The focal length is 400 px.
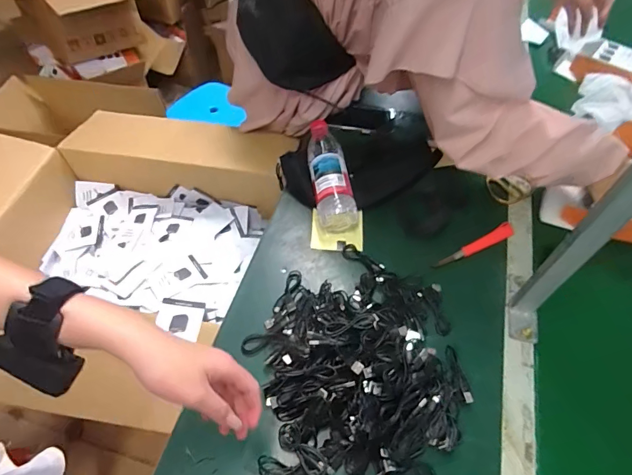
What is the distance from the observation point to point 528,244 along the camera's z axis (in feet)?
2.18

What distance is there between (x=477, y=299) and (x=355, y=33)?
45.9 cm

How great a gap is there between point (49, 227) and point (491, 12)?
0.91 meters

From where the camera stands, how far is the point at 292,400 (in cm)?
48.8

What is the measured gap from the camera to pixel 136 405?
0.69 metres

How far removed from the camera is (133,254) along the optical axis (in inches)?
32.11

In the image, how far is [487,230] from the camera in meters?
0.69

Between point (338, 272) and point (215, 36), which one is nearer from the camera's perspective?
point (338, 272)

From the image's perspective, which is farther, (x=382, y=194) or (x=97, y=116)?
(x=97, y=116)

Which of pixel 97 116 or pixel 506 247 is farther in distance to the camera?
pixel 97 116

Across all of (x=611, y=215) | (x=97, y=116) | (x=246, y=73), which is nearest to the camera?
(x=611, y=215)

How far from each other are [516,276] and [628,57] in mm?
680

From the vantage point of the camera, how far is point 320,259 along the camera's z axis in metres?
0.65

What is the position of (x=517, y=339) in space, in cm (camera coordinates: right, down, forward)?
(28.8, 14.6, 57.3)

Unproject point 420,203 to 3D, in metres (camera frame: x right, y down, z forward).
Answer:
(0.176, -0.056, 0.679)

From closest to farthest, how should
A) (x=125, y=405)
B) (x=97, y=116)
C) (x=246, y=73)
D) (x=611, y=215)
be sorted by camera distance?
1. (x=611, y=215)
2. (x=125, y=405)
3. (x=246, y=73)
4. (x=97, y=116)

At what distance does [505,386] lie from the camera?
538 millimetres

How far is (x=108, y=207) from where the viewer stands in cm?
89.2

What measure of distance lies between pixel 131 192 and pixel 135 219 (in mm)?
97

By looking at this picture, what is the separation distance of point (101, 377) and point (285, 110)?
608 millimetres

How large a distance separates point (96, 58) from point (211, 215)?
1.24 m

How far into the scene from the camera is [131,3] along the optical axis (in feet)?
5.20

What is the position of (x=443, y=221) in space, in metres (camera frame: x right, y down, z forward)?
(0.212, -0.026, 0.669)
